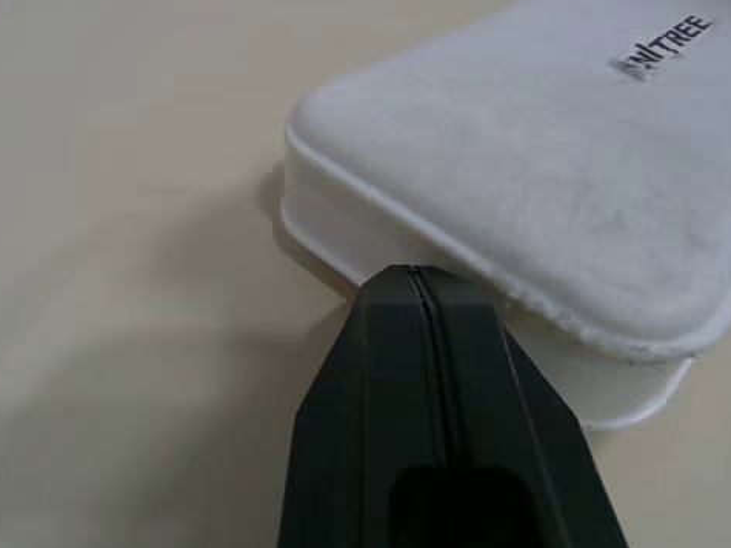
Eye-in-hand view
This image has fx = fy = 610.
Operator: What is the distance between the point at (471, 130) and the point at (93, 391), measured point to point? Measure in centimetres. Number only.
Robot: 7.8
Operator: Between the point at (642, 345) and the point at (102, 340), what's the distance? Measure in centimetres. Number only.
Robot: 8.6
Operator: distance from camera to the point at (102, 340)? Measure in centimetres. Number only.
Robot: 10.5
Operator: In terms of depth, which comes first from the camera: the point at (325, 213) or the point at (491, 287)?
Robot: point at (491, 287)
Operator: Give me the range from the camera to the point at (471, 130). Measure in centimetres. Number only.
Robot: 10.9
Operator: Quick one: the point at (268, 305) or the point at (642, 345), which is farther out from the camera?
Robot: point at (268, 305)
Operator: Estimate the distance between the camera and the point at (93, 391). Measure in centimetres. Number only.
Robot: 9.9
